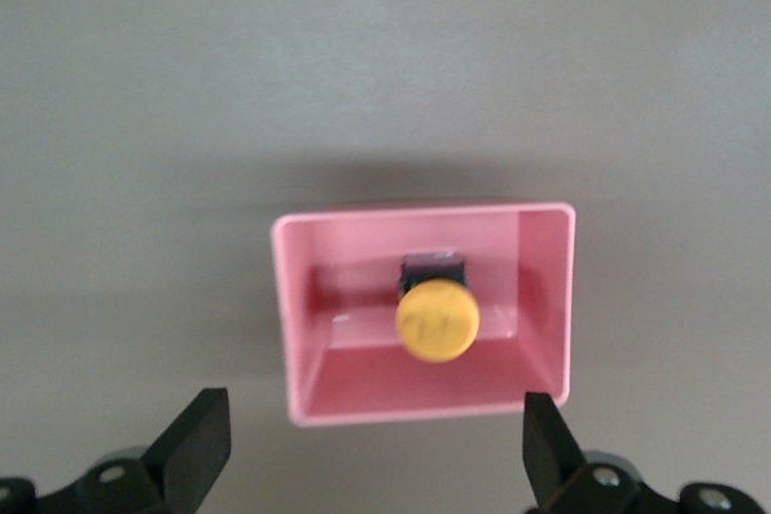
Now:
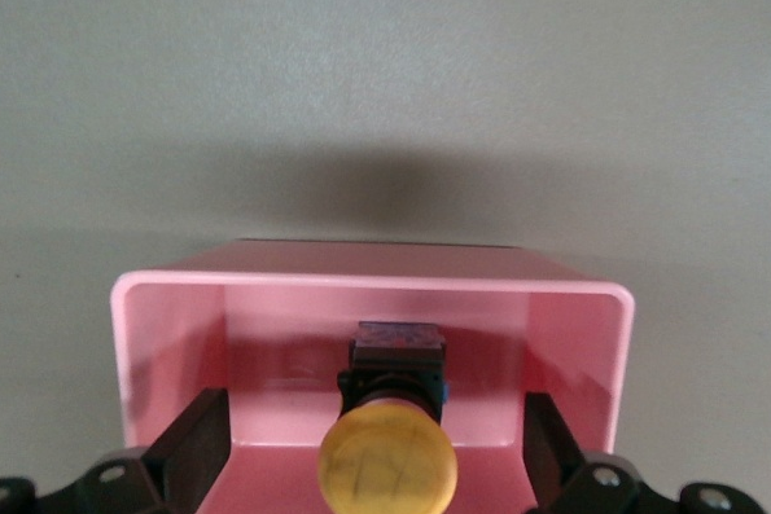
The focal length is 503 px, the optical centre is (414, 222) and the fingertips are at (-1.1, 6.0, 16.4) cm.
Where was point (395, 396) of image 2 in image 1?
[438, 281]
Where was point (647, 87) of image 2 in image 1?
[587, 81]
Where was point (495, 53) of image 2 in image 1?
[483, 67]
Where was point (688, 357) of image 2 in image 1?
[630, 267]
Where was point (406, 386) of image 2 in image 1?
[443, 276]
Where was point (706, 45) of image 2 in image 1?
[624, 50]
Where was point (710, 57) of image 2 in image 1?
[628, 57]
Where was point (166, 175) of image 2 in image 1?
[272, 166]
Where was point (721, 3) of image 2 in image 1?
[631, 20]
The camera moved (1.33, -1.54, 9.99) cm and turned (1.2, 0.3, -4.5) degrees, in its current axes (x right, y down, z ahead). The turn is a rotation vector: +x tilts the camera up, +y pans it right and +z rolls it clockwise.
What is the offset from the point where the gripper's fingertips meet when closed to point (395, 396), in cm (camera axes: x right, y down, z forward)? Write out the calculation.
Match in image 1: (438, 281)
Lens distortion: small
With the camera's turn undone = (438, 281) rotated by (-1.2, -0.3, 4.5) degrees = (430, 293)
Parallax in y = 293 - 396 = -103 px
Pixels from centre = 293 - 222 = 71 px
Depth = (focal length · move down - pixels from centre · move ahead) / parallax = (503 · (-1.54) - 71 · 9.99) / (-103) = (-774.62 - 709.29) / (-103) = -1483.91 / (-103) = 14.4 cm
Right of the camera = (x - centre x) · depth / focal length = (395 - 414) · 14.4 / 503 = -0.5 cm
Down from the camera = (y - centre y) · depth / focal length = (396 - 222) · 14.4 / 503 = 5.0 cm
From the fingertips = (right, down, depth) - fingertips = (-0.5, 5.0, 14.4) - (-1.1, 6.0, 16.4) = (0.6, -1.0, -2.0) cm
Between the fingers? maybe
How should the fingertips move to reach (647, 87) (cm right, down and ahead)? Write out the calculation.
Match in image 1: (587, 81)
Lens distortion: small
With the camera's turn undone = (587, 81) rotated by (-1.2, -0.3, 4.5) degrees = (593, 106)
Parallax in x = 593 - 647 = -54 px
Pixels from centre = 593 - 414 = 179 px
Depth = (focal length · move right - pixels from centre · move ahead) / parallax = (503 · 1.33 - 179 · 9.99) / (-54) = (668.99 - 1788.21) / (-54) = -1119.22 / (-54) = 20.7 cm
Right of the camera = (x - centre x) · depth / focal length = (647 - 414) · 20.7 / 503 = 9.6 cm
Down from the camera = (y - centre y) · depth / focal length = (87 - 222) · 20.7 / 503 = -5.6 cm
From the fingertips = (right, down, depth) - fingertips = (9.6, -5.6, 20.7) - (-1.1, 6.0, 16.4) = (10.7, -11.6, 4.3) cm
Between the fingers? no
